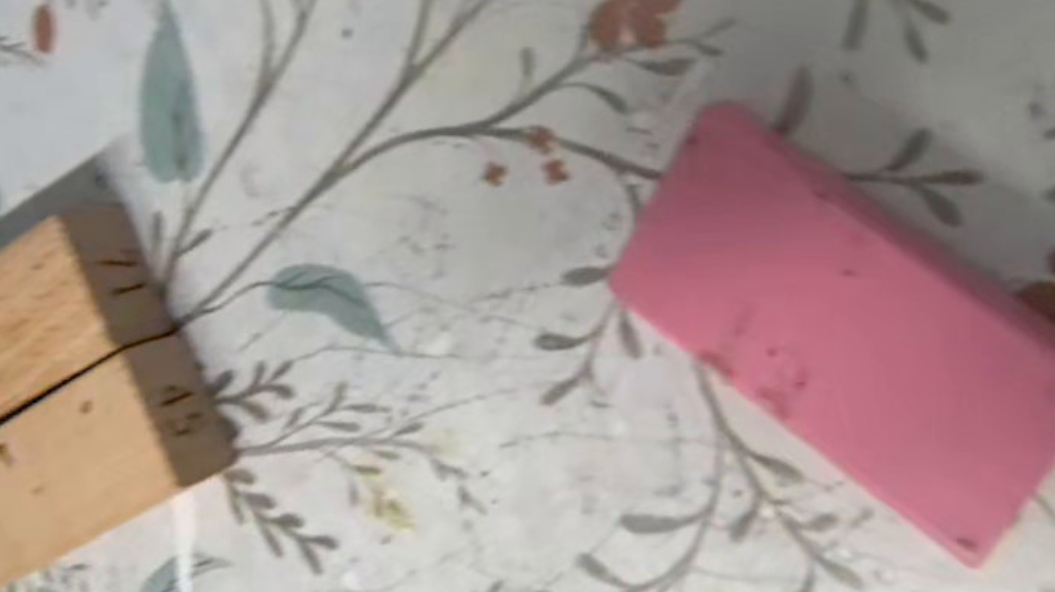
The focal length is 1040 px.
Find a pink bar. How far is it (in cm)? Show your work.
Pixel: (883, 349)
Endpoints: (657, 191), (1049, 471)
Size in the image = sqrt((1049 - 657)^2 + (471 - 191)^2) = 482 px
Real size ≈ 6.0 cm
Distance = focal length * real size / size in the image = 1040 * 6.0 / 482 = 12.9 cm
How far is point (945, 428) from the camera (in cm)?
13.0
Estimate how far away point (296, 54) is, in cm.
17.4
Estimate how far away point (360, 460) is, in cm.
17.9
